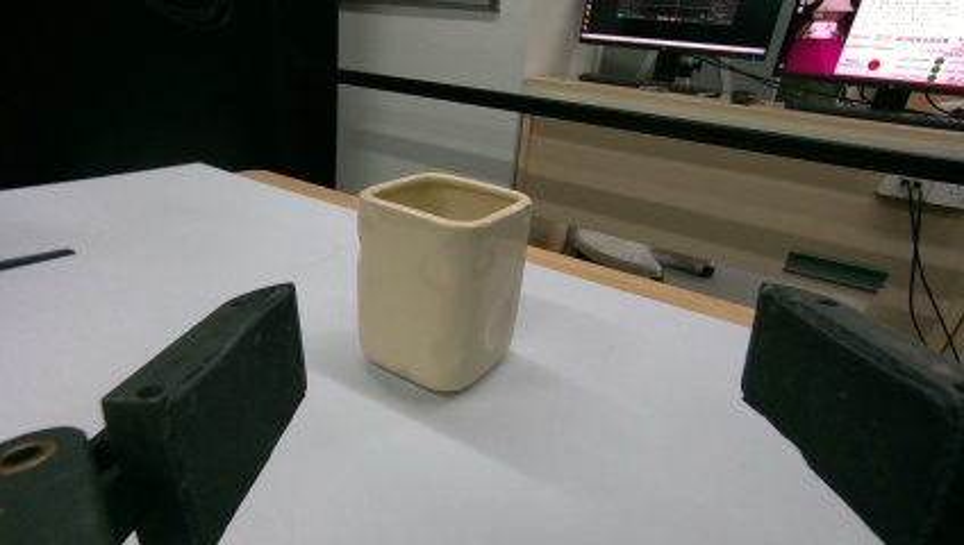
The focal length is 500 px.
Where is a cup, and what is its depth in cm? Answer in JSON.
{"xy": [442, 278], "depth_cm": 24.7}
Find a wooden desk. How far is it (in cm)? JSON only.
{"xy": [730, 171], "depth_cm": 125.1}
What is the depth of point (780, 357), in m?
0.085
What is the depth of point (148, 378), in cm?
6.1
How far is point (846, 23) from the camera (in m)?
1.340
